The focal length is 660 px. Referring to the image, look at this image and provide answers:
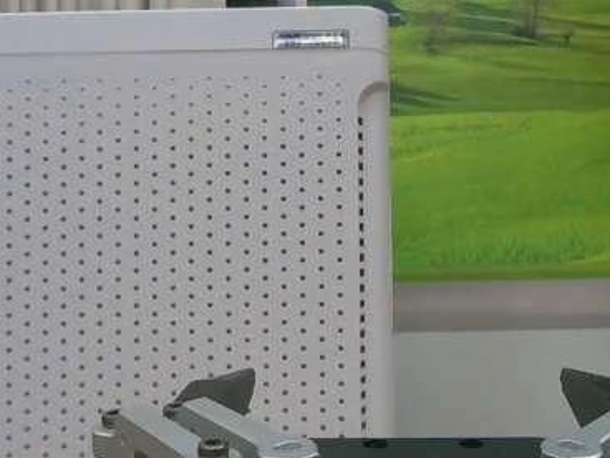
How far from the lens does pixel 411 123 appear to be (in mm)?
1120

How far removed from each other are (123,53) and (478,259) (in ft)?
2.28

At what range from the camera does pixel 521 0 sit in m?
1.10

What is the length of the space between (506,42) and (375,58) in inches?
23.12

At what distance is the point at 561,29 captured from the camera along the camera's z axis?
1088 millimetres

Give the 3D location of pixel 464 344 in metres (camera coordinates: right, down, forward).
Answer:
(0.276, 0.198, 1.104)

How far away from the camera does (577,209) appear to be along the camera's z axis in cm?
107.9

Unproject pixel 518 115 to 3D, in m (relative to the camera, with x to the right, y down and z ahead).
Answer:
(0.367, -0.196, 1.096)

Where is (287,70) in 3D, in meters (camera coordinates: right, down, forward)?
(-0.015, -0.148, 0.617)

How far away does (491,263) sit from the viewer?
1.10 metres

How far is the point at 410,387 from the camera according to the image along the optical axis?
1116 millimetres

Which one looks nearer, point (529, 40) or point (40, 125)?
point (40, 125)

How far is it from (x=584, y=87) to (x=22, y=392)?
3.119ft

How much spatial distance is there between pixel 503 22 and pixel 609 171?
1.038 feet

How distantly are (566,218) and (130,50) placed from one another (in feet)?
2.53

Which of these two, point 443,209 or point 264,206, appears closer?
point 264,206

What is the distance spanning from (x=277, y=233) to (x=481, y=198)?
0.59m

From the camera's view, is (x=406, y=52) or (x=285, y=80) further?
(x=406, y=52)

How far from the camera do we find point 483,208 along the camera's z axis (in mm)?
1101

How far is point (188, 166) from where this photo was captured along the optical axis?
62.4 centimetres

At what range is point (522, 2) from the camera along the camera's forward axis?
1.10m
